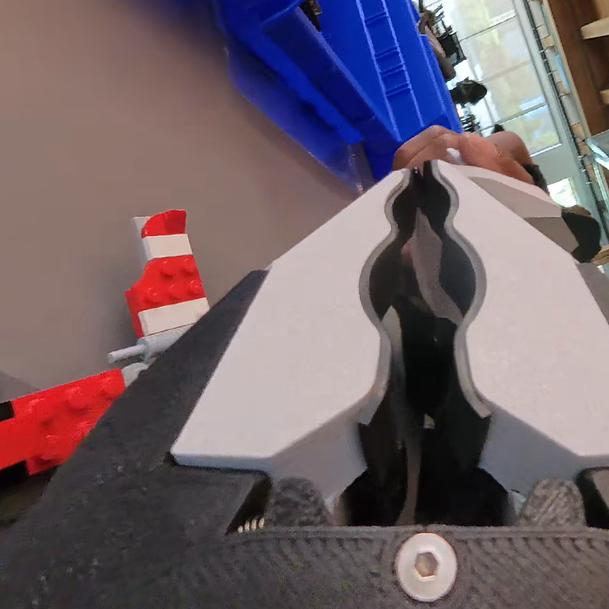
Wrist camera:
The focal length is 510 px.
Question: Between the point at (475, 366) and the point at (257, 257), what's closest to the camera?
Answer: point at (475, 366)

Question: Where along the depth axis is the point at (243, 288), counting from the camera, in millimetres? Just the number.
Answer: 97

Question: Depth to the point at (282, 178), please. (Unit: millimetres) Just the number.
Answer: 342

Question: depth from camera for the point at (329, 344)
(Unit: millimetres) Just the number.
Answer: 83

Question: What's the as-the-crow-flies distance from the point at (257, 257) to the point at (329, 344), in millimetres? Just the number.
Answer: 204

